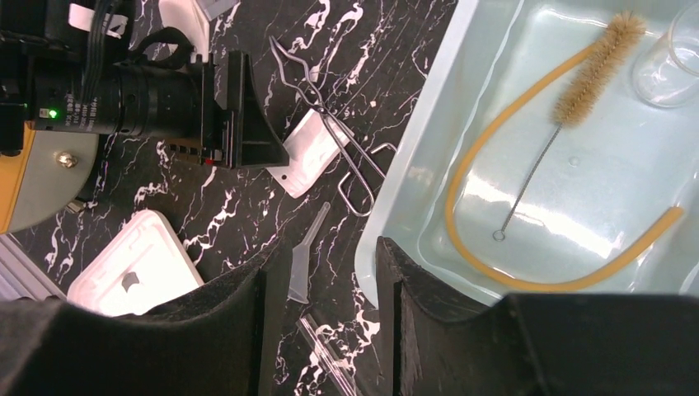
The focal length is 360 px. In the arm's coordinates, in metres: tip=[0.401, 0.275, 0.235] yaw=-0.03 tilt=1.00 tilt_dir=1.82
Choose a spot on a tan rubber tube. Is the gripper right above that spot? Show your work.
Tan rubber tube: at (593, 280)
Spot straight below the gripper: (410, 235)
Offset right in the picture ≈ 0.138 m
Offset up in the picture ≈ -0.038 m
Picture right, in the arm's axes = (cos(yaw), sin(yaw)) = (cos(-0.03), sin(-0.03)) = (1.000, -0.030)
Picture up, in the arm's axes = (-sin(yaw), cos(yaw)) = (0.030, 1.000)
Move = offset right × picture right + offset up × picture up = 0.138 × (1.000, -0.030) + (-0.038) × (0.030, 1.000) = (0.137, -0.042) m
Target = tip + move = (0.401, 0.275) + (0.137, -0.042) = (0.538, 0.233) m
Length of the move = √(0.137² + (-0.042)²) = 0.143 m
Lined up (within 0.02 m)? 0.143 ≥ 0.02, so no
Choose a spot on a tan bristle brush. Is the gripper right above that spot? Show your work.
Tan bristle brush: at (610, 49)
Spot straight below the gripper: (410, 235)
Offset right in the picture ≈ 0.155 m
Offset up in the picture ≈ 0.149 m
Picture right, in the arm's axes = (cos(yaw), sin(yaw)) = (cos(-0.03), sin(-0.03)) = (1.000, -0.030)
Picture up, in the arm's axes = (-sin(yaw), cos(yaw)) = (0.030, 1.000)
Move = offset right × picture right + offset up × picture up = 0.155 × (1.000, -0.030) + 0.149 × (0.030, 1.000) = (0.159, 0.144) m
Target = tip + move = (0.401, 0.275) + (0.159, 0.144) = (0.560, 0.419) m
Length of the move = √(0.159² + 0.144²) = 0.215 m
Lined up (within 0.02 m)? 0.215 ≥ 0.02, so no
